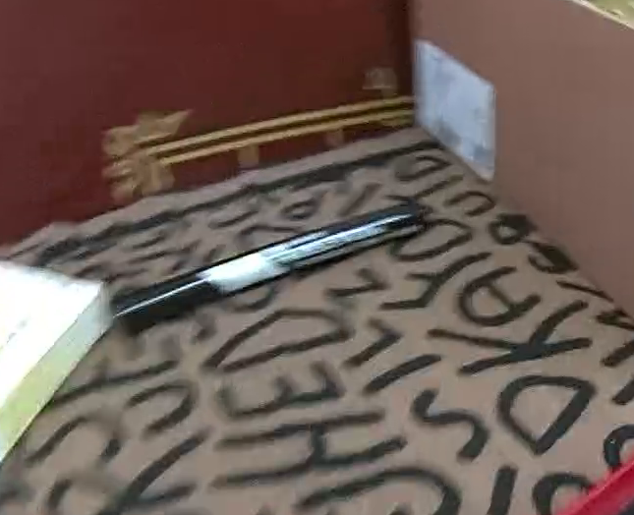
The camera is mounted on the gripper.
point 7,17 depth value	0.367 meters
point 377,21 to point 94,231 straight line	0.202 meters
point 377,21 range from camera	0.427 meters
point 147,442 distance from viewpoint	0.249 meters
